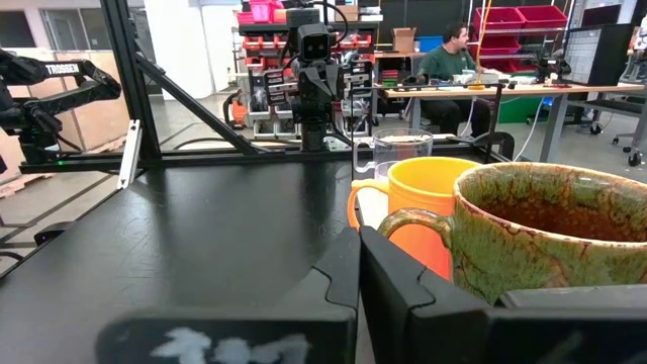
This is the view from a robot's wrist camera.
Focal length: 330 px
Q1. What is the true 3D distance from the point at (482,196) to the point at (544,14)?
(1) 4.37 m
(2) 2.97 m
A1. 1

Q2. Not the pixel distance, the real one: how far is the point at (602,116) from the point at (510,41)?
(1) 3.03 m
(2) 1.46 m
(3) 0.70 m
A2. 2

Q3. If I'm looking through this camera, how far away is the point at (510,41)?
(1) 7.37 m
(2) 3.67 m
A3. 2

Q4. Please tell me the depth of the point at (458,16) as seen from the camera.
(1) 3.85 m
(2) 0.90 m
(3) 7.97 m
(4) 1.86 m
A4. 1

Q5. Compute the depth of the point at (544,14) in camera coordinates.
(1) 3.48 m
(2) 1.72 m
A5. 1

